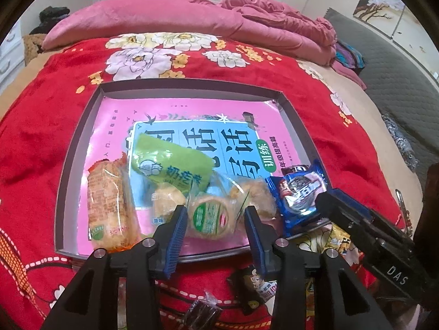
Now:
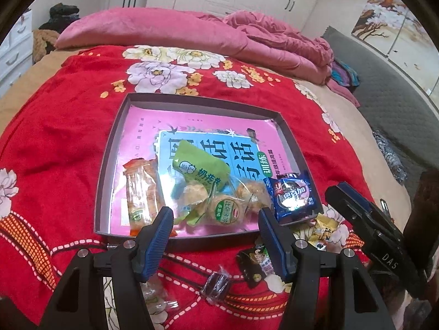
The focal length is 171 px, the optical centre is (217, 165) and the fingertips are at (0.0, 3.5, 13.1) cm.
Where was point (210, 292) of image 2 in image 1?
[193, 321]
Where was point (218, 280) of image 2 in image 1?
[202, 310]
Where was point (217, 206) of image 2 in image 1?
[196, 212]
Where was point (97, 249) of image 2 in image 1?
[64, 269]
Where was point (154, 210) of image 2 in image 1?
[117, 225]
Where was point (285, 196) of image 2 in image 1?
[294, 197]
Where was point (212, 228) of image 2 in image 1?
[193, 245]
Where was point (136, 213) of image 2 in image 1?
[97, 229]
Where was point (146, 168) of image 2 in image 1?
[109, 171]
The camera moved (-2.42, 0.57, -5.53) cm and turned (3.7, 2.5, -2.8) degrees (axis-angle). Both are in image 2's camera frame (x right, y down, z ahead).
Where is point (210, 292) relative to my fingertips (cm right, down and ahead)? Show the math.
In image 1: (193, 321)
Lens distortion: too large to triangulate
Estimated depth ≈ 14.1 cm
Right of the camera ≈ -0.7 cm
Down from the camera ≈ 12.9 cm
Offset = (right, down, depth) − fingertips = (-0.7, 12.9, 14.1) − (0.0, 3.5, 13.1) = (-0.7, 9.4, 1.0) cm
Between the fingers? no
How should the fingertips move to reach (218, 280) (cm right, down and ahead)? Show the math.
In image 1: (202, 310)
Lens distortion: too large to triangulate
Estimated depth ≈ 15.0 cm
Right of the camera ≈ 0.2 cm
Down from the camera ≈ 11.9 cm
Offset = (right, down, depth) − fingertips = (0.2, 11.9, 15.0) − (0.0, 3.5, 13.1) = (0.2, 8.4, 1.9) cm
Between the fingers? no
